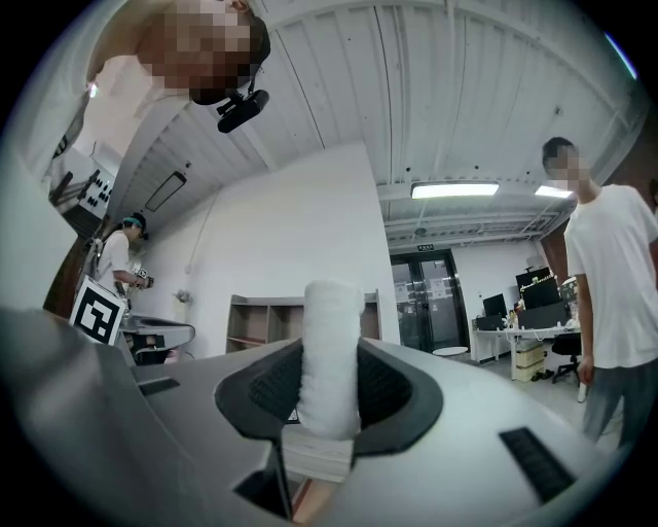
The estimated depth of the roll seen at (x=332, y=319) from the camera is ten centimetres.
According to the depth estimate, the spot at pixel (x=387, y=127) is one hundred twenty-eight centimetres from the camera.
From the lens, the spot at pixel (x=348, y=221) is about one hundred three centimetres away.
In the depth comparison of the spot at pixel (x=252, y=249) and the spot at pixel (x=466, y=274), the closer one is the spot at pixel (x=252, y=249).
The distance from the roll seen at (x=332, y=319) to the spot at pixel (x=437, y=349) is four hundred ten centimetres.
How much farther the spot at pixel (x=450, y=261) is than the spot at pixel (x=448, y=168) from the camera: one hundred seventy-three centimetres.
